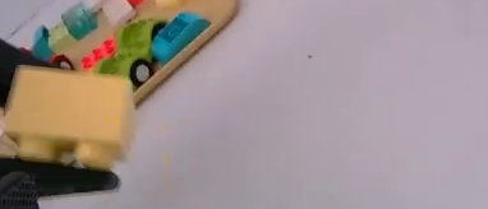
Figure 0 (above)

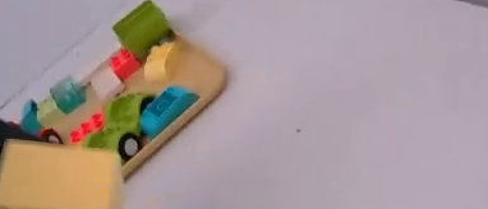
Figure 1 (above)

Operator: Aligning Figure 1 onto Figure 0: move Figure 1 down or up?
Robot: up
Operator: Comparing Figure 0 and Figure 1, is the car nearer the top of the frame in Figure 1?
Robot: no
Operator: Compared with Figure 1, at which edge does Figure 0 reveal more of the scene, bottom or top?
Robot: bottom
